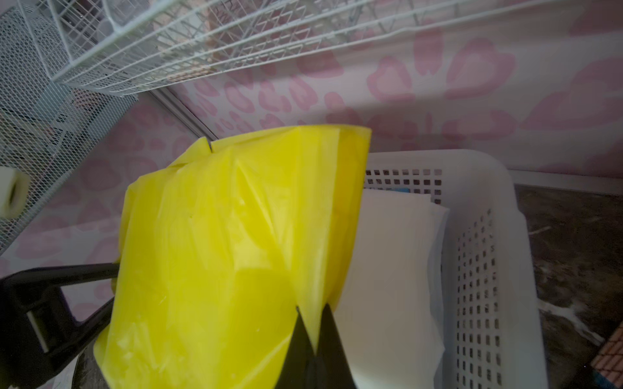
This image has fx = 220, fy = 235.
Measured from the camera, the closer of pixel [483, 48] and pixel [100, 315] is pixel [100, 315].
